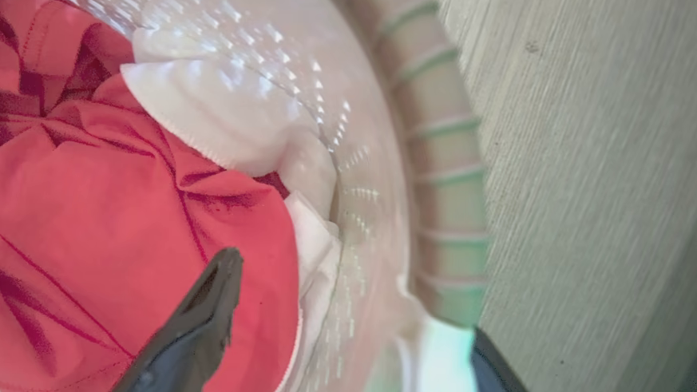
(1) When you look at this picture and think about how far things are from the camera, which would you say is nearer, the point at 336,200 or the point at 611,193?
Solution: The point at 336,200
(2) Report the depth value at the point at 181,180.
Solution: 6.0 in
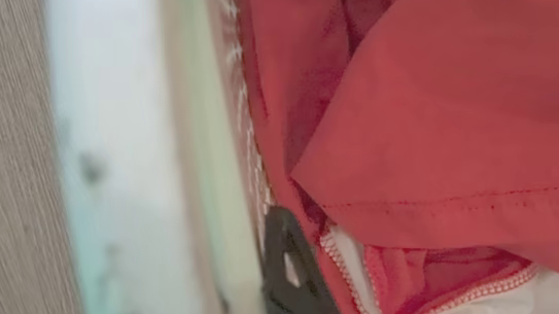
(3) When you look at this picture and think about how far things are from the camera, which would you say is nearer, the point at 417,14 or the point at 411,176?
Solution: The point at 417,14
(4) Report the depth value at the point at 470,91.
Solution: 5.2 in
